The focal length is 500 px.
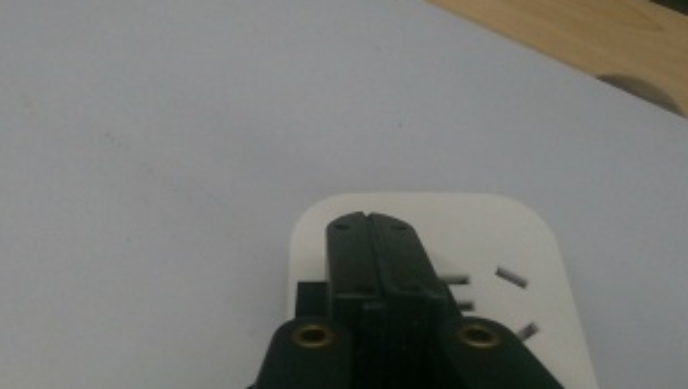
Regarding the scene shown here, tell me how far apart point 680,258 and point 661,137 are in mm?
52

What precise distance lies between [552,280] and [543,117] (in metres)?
0.093

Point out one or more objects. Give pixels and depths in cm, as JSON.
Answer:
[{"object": "flat white plastic power strip", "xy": [466, 292], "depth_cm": 11.7}]

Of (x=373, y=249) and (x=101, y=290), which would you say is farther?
(x=101, y=290)

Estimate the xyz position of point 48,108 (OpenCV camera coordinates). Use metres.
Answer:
(-0.106, -0.031, 0.172)

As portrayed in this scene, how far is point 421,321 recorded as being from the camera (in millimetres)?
66

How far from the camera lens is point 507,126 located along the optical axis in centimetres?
19.0

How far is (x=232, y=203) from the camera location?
159 millimetres

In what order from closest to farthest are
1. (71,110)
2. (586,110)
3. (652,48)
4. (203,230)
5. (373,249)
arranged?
(373,249) → (203,230) → (71,110) → (586,110) → (652,48)

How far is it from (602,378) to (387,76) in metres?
0.127

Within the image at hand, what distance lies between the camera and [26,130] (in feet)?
0.544

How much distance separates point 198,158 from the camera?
16.7 cm

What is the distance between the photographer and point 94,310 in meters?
0.135

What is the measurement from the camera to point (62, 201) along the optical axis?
15.3 cm

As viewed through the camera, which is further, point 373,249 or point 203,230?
point 203,230

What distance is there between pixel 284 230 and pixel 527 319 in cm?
7.6

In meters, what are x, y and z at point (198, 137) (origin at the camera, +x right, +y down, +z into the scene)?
(-0.051, -0.020, 0.172)

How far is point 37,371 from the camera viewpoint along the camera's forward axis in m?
0.125
